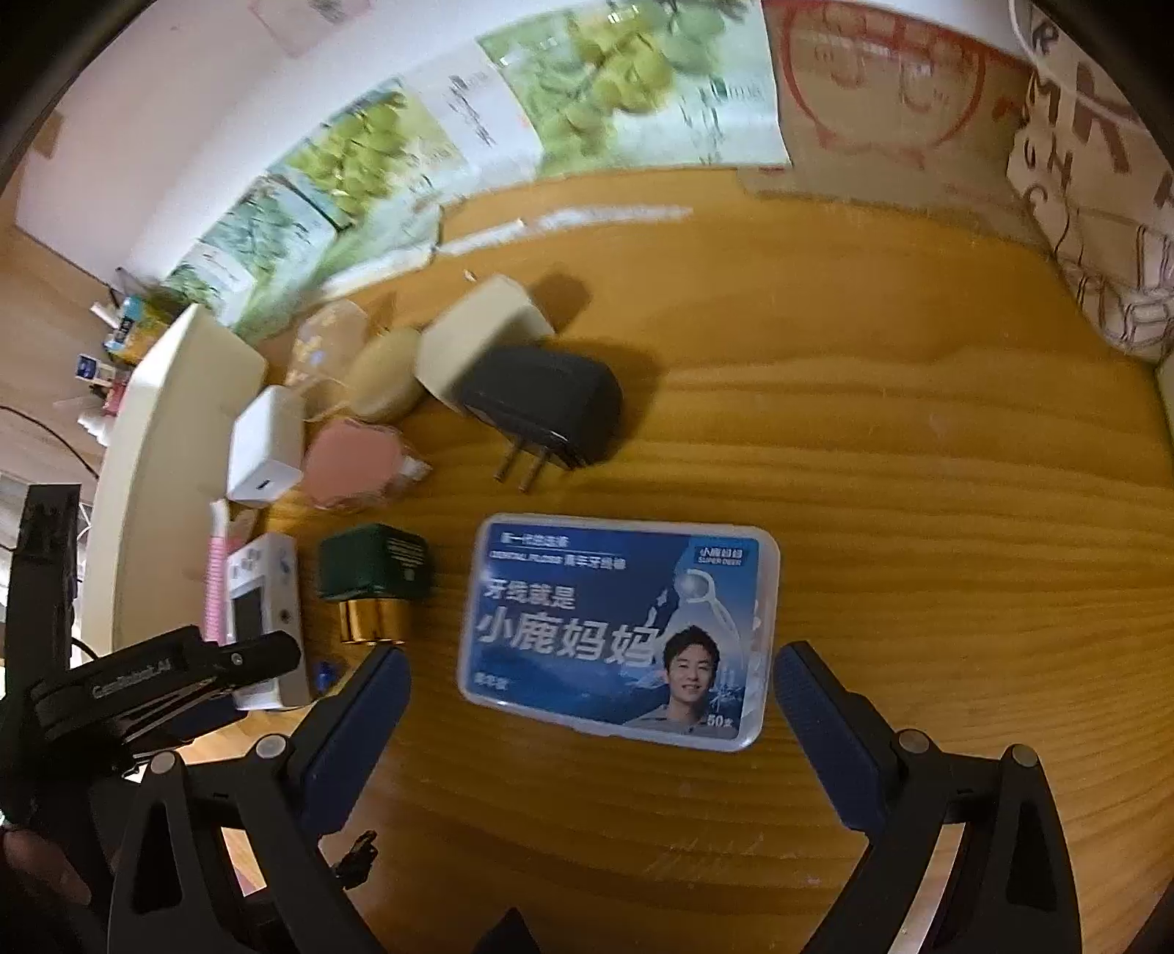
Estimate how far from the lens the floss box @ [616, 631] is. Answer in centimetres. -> about 12 cm
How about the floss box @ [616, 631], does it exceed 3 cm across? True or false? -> true
